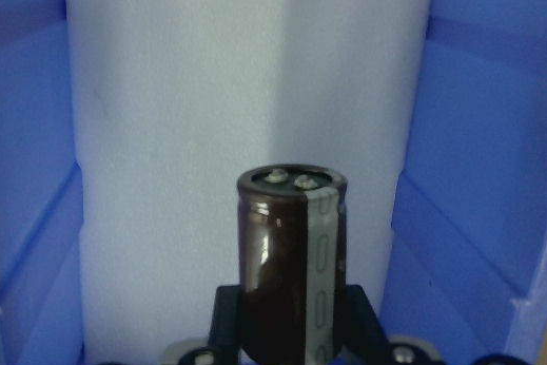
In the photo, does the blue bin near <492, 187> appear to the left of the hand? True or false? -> False
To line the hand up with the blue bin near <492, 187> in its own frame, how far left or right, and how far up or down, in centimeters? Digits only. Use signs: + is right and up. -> [8.0, 3.6]
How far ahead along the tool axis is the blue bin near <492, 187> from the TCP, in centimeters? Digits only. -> 3.0
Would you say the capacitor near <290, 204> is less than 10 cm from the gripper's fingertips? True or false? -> True
